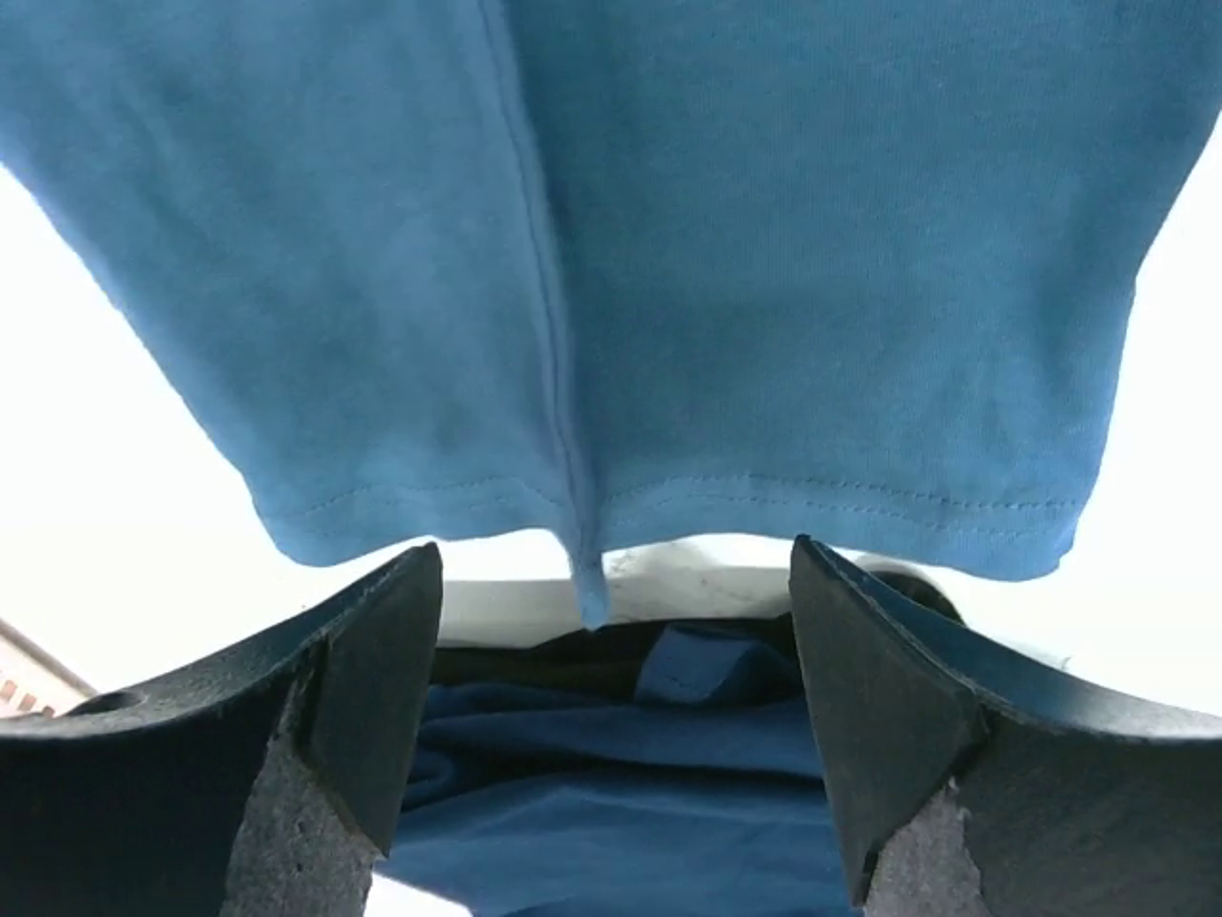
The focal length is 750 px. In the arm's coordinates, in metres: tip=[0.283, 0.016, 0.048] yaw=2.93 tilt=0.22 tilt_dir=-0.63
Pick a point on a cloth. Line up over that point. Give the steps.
Cloth: pixel (669, 801)
Where the gripper would land: (643, 443)
Gap right in the picture ≈ 0.016 m
Gap up in the picture ≈ -0.076 m
Picture right, in the arm's axes = (cos(yaw), sin(yaw)) = (cos(2.93), sin(2.93)) = (-0.978, 0.210)
Picture up, in the arm's axes = (-sin(yaw), cos(yaw)) = (-0.210, -0.978)
Move = gap right × picture right + gap up × picture up = 0.016 × (-0.978, 0.210) + (-0.076) × (-0.210, -0.978) = (0.000, 0.078) m
Target = tip + move = (0.283, 0.016) + (0.000, 0.078) = (0.283, 0.094) m
Length of the move = √(0.000² + 0.078²) = 0.078 m
Lined up to begin with (within 0.02 m)? 0.078 ≥ 0.02, so no
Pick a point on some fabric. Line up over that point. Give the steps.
Fabric: pixel (608, 276)
Where the gripper would land: (643, 443)
Gap right in the picture ≈ -0.008 m
Gap up in the picture ≈ 0.041 m
Picture right, in the arm's axes = (cos(yaw), sin(yaw)) = (cos(2.93), sin(2.93)) = (-0.978, 0.210)
Picture up, in the arm's axes = (-sin(yaw), cos(yaw)) = (-0.210, -0.978)
Move = gap right × picture right + gap up × picture up = -0.008 × (-0.978, 0.210) + 0.041 × (-0.210, -0.978) = (-0.001, -0.042) m
Target = tip + move = (0.283, 0.016) + (-0.001, -0.042) = (0.282, -0.026) m
Length of the move = √((-0.001)² + (-0.042)²) = 0.042 m
Lined up to begin with (within 0.02 m)? 0.042 ≥ 0.02, so no
